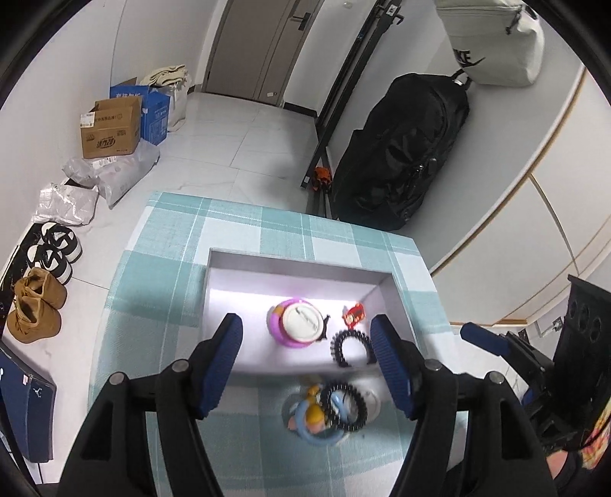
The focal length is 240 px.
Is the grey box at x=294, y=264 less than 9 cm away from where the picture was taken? No.
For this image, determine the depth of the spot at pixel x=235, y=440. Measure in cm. Approximately 14.1 cm.
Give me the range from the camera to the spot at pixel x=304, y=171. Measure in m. Approximately 1.294 m.
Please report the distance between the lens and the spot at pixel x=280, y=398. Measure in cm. Approximately 17.9 cm.
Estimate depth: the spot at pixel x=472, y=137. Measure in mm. Approximately 357 mm.
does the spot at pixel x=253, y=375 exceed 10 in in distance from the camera No.
